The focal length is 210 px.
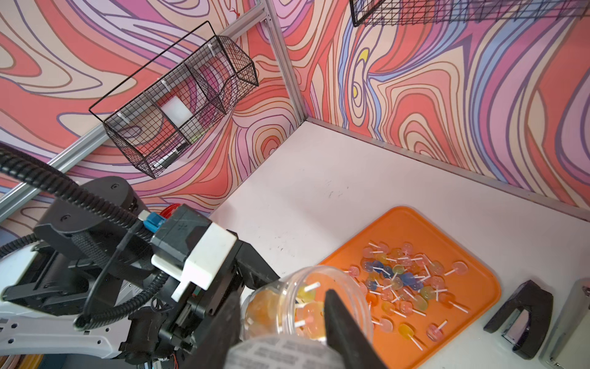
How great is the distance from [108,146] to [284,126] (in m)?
0.583

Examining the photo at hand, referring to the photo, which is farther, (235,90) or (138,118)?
(235,90)

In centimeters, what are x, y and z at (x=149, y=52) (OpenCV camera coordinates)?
(-34.0, -30.8, 51.7)

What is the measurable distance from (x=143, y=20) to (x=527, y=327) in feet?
2.997

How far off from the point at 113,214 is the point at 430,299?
1.595ft

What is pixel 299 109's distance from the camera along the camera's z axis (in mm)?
867

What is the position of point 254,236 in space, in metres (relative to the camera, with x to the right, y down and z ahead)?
(-0.091, 0.147, 0.619)

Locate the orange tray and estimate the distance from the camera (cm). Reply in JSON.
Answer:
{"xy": [415, 230], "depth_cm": 45.8}

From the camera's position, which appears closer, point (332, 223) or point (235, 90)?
point (332, 223)

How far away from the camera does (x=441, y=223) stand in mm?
449

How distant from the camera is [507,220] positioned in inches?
16.05

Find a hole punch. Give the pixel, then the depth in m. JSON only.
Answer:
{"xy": [520, 319], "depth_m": 0.314}

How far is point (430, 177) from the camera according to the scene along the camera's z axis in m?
0.516

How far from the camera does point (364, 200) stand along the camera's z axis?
1.799 ft

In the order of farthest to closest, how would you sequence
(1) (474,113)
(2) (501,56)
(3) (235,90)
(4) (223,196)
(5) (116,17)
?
(4) (223,196) > (3) (235,90) > (5) (116,17) > (1) (474,113) > (2) (501,56)

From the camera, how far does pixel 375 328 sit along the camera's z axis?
15.18 inches

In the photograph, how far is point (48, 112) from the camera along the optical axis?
0.456 m

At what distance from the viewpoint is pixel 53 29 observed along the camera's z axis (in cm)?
41.7

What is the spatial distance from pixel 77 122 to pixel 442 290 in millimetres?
851
